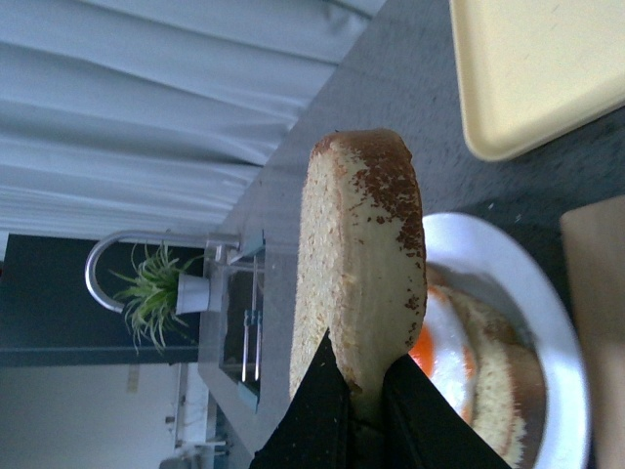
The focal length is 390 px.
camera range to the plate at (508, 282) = 19.7 centimeters
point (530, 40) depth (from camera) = 22.3 centimeters
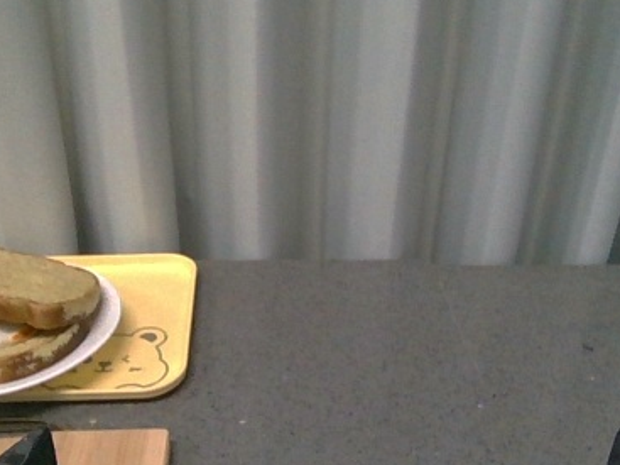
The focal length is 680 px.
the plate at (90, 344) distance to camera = 51.2 centimeters
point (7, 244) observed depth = 69.6 centimeters
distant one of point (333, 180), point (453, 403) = point (333, 180)
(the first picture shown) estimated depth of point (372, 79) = 41.8 centimeters
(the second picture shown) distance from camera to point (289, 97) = 69.4 centimeters
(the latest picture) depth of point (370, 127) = 69.5 centimeters
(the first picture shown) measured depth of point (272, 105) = 62.6 centimeters
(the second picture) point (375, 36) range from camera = 66.0 centimeters
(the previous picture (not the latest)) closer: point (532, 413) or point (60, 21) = point (532, 413)
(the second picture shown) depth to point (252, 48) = 65.0 centimeters
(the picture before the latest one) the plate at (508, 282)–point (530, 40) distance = 14.3 centimeters
